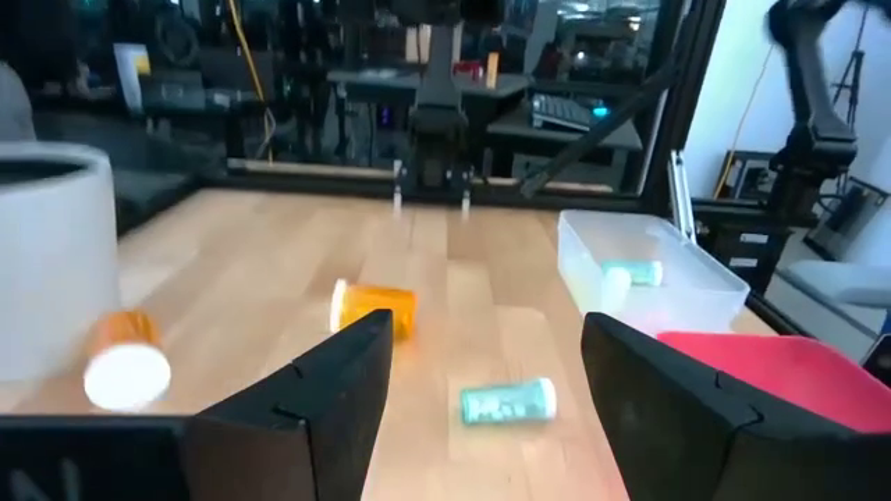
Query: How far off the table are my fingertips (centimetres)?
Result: ~17.3 centimeters
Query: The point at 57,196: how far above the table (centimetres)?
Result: ~13.3 centimeters
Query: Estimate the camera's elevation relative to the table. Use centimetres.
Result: ~23.6 centimeters
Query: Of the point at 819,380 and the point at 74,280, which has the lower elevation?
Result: the point at 819,380
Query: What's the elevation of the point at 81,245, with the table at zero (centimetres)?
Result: ~9.5 centimeters
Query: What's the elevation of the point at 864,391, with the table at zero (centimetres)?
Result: ~6.0 centimeters
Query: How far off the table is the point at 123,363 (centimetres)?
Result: ~3.7 centimeters
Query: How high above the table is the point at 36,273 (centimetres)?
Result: ~8.5 centimeters
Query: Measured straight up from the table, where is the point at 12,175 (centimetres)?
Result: ~12.4 centimeters
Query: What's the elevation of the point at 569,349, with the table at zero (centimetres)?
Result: ~0.0 centimeters
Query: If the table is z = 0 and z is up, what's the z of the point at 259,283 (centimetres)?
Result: ~0.0 centimeters
